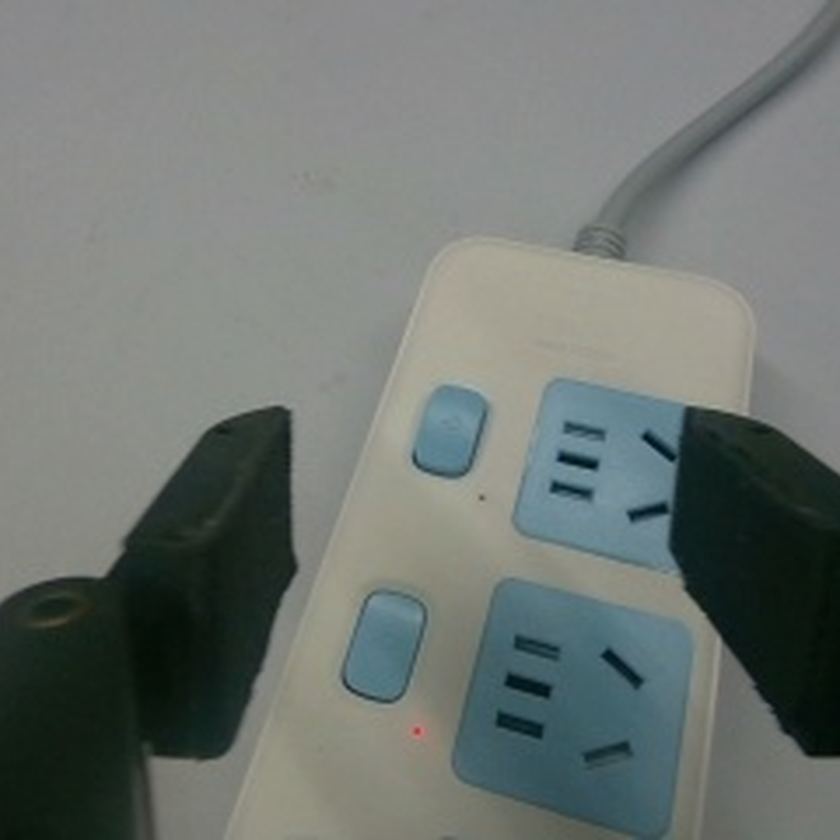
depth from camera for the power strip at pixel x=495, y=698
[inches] 5 in.
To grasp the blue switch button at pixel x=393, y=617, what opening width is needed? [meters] 0.01 m.
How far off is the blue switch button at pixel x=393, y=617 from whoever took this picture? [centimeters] 13 cm.
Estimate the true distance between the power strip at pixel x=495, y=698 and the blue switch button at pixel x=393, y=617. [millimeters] 22 mm.
